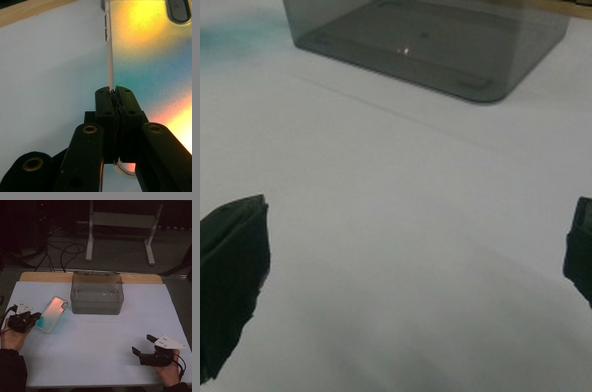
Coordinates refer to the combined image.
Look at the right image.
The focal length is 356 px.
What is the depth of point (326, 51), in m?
0.326
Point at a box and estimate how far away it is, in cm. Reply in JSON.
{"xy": [427, 38], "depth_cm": 25.1}
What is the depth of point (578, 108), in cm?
24.9
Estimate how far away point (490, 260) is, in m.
0.170
